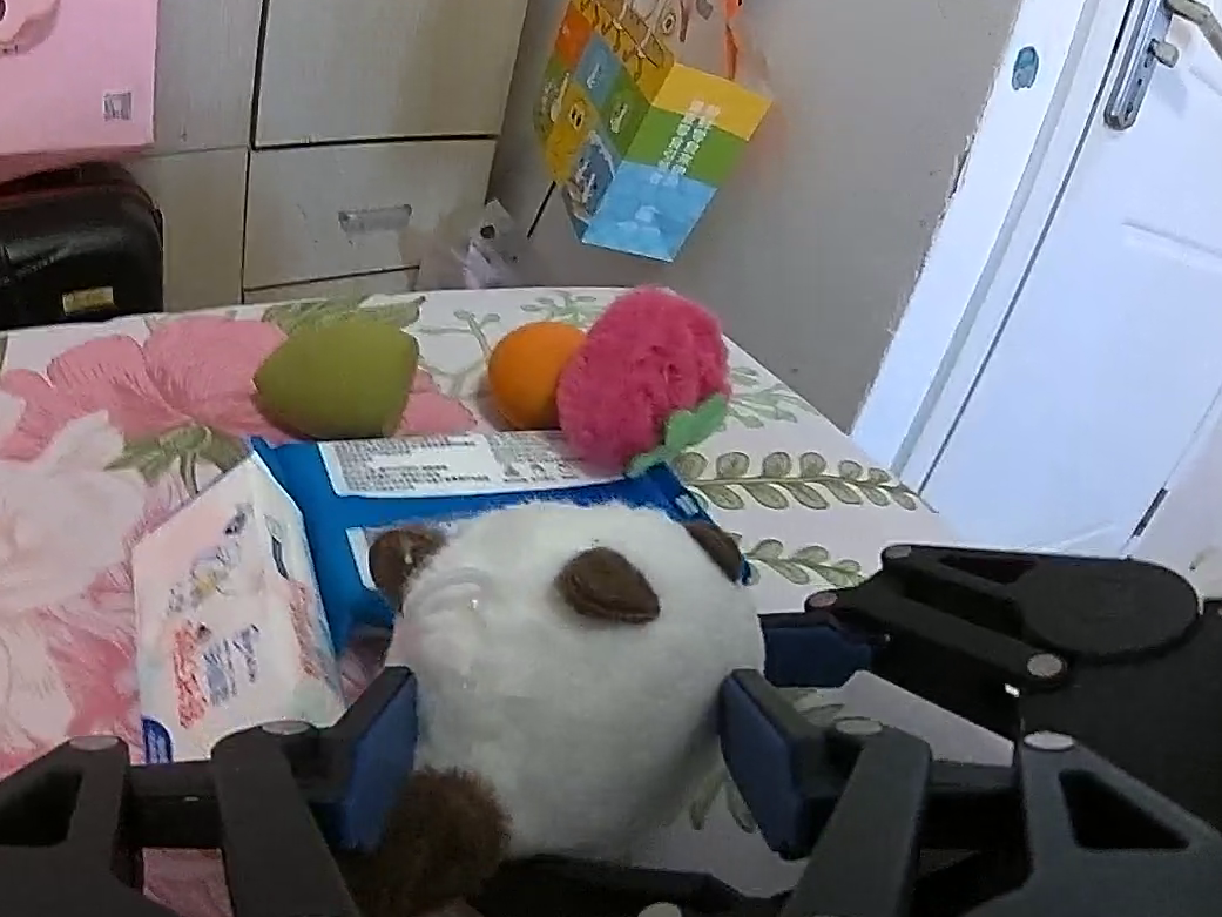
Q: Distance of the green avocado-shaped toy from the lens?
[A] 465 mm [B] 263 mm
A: B
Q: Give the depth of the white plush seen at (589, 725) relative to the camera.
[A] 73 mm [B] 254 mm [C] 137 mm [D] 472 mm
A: C
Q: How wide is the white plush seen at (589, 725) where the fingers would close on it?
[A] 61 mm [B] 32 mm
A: A
